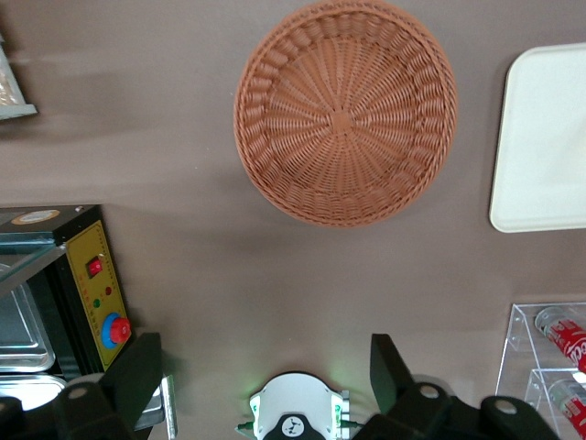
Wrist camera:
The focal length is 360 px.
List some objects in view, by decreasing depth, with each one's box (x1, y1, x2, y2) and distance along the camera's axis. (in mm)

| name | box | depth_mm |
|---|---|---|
| red soda can | [535, 306, 586, 373] | 602 |
| white rectangular tray | [490, 43, 586, 233] | 542 |
| round wicker basket | [234, 0, 457, 227] | 505 |

